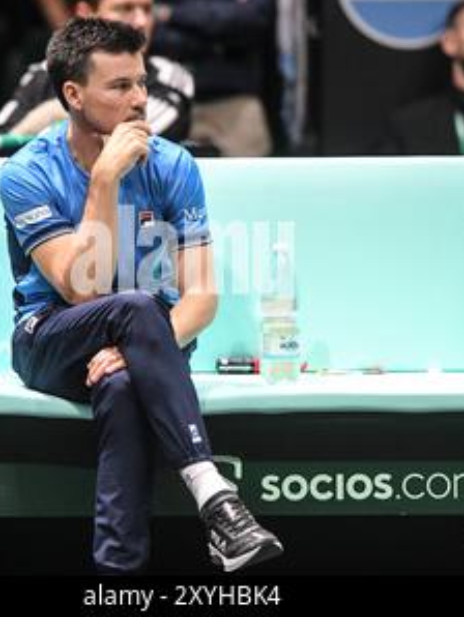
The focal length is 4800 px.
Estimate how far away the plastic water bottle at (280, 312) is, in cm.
1192.2
